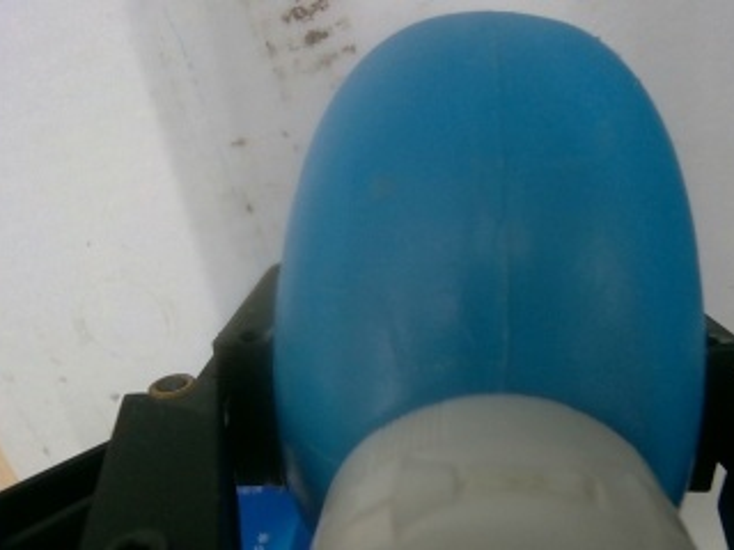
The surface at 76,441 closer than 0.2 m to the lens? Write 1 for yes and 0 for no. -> 0
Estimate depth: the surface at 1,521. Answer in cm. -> Its depth is about 6.8 cm.
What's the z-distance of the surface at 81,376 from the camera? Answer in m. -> Maybe 0.304 m.
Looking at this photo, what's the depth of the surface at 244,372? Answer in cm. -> Somewhere near 8.0 cm.
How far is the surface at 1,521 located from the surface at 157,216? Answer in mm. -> Close to 211 mm.
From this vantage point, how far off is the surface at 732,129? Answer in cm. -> It's roughly 20.8 cm from the lens.
